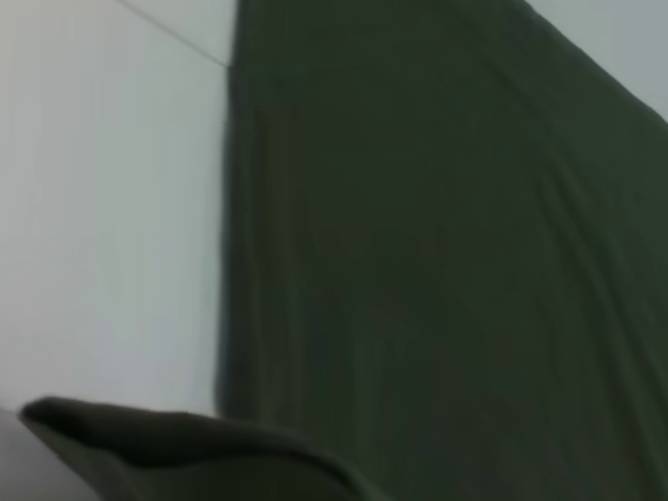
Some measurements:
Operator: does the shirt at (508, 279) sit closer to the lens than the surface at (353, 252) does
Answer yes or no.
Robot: No
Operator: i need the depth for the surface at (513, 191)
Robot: Approximately 54.4 centimeters.
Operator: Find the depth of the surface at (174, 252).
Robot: Its depth is about 33.7 centimeters.
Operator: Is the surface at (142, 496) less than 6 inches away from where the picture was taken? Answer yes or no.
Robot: No
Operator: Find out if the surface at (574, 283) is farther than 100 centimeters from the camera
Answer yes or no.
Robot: No
